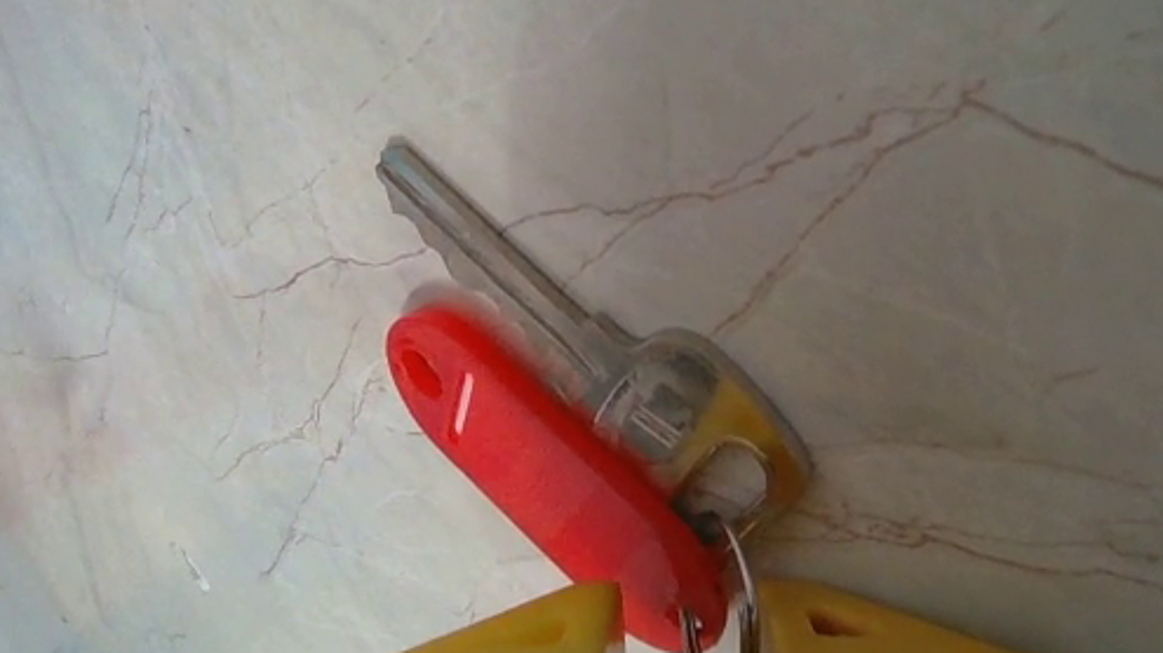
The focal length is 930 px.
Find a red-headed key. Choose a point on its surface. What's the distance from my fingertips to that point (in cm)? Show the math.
Where the fingertips would meet: at (685, 630), depth ≈ 9.3 cm
Red-headed key: at (583, 501), depth ≈ 9.4 cm
Ahead = object depth − fingertip depth = 9.4 − 9.3 = 0.1 cm
Right of the fingertips ≈ -1.0 cm
Down from the fingertips ≈ -1.3 cm
Distance = √(ahead² + right² + down²) = √(0.1² + (-1.0)² + (-1.3)²) = 1.6 cm
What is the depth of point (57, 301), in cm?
17.0
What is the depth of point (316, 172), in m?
0.104
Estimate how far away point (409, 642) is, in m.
0.145
